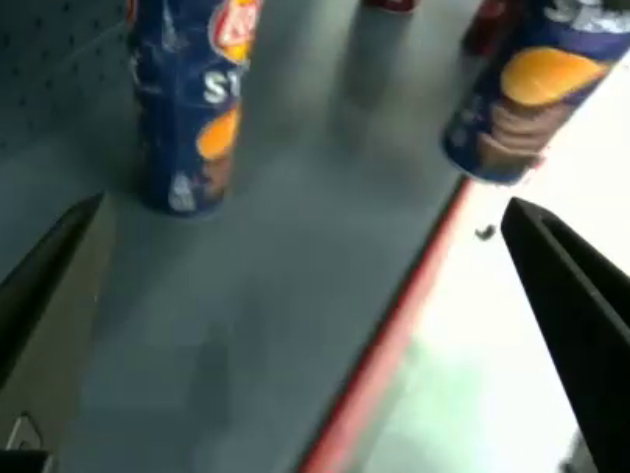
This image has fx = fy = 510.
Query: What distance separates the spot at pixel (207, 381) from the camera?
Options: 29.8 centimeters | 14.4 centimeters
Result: 29.8 centimeters
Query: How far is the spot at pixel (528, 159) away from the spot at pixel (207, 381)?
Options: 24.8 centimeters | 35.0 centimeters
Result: 24.8 centimeters
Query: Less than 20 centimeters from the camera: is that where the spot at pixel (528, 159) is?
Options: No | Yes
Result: No
